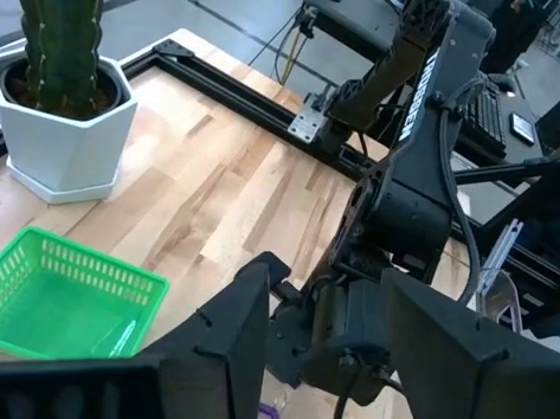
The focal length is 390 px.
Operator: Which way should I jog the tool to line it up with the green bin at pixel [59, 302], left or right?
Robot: left
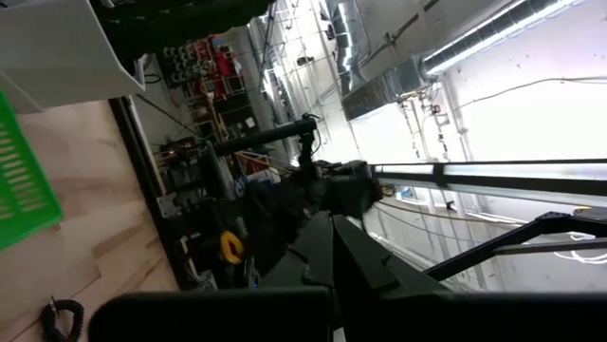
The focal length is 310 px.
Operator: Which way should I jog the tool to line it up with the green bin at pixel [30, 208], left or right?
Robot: left
